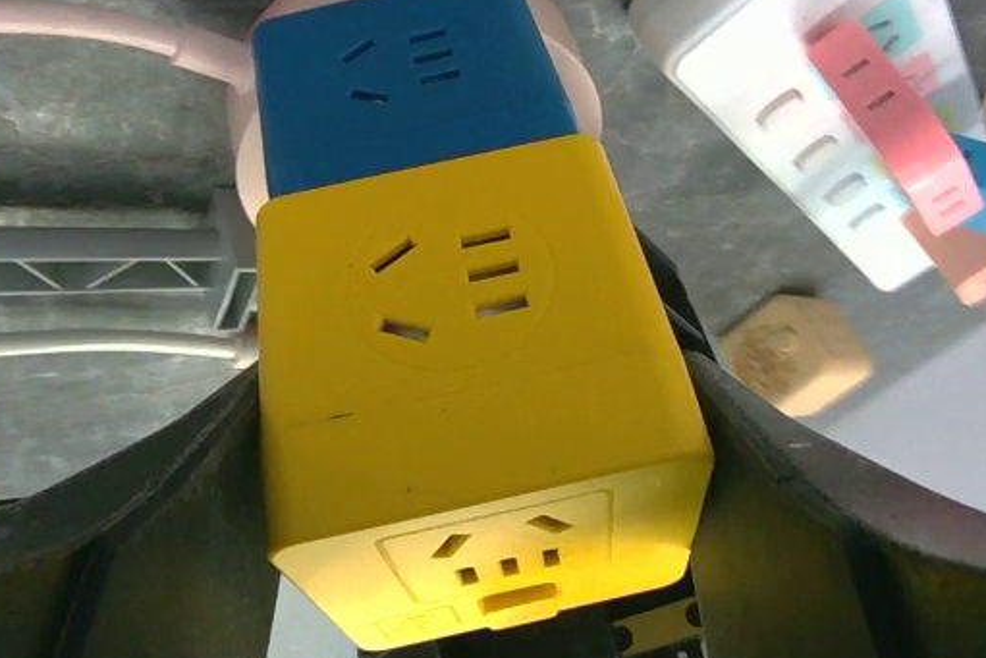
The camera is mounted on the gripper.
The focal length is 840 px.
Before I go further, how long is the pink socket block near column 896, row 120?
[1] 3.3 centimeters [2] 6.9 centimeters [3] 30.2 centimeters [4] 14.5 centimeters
[2] 6.9 centimeters

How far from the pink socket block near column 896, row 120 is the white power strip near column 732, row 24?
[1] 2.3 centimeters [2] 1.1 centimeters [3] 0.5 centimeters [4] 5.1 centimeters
[4] 5.1 centimeters

